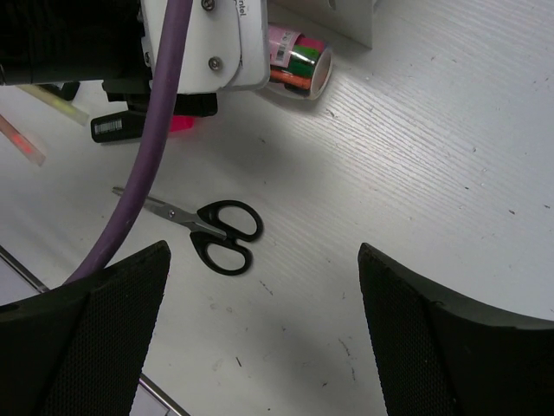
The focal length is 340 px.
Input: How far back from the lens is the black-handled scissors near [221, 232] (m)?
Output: About 0.294m from the camera.
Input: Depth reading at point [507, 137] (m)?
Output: It's roughly 0.243m from the lens.
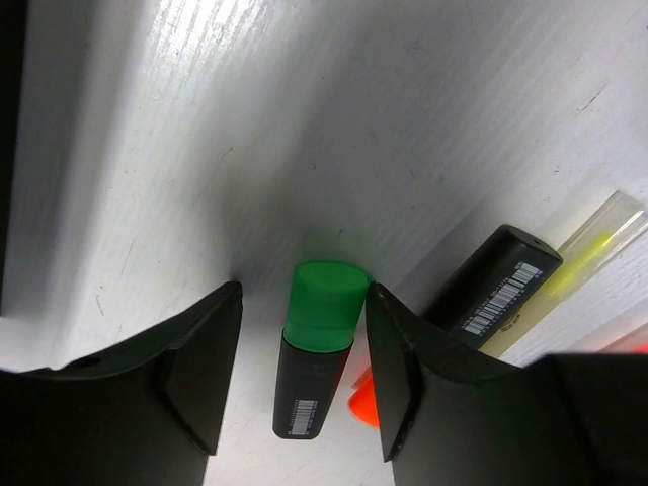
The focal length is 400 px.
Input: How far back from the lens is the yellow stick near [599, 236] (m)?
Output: About 0.128m from the camera.
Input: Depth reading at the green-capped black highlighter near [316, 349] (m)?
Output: It's roughly 0.149m from the lens.
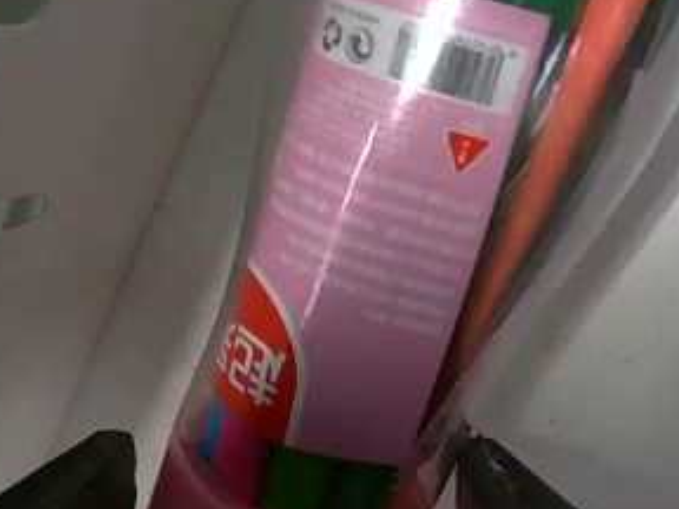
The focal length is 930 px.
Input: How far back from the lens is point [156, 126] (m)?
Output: About 0.153m from the camera.
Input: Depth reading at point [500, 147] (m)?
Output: It's roughly 0.107m from the lens.
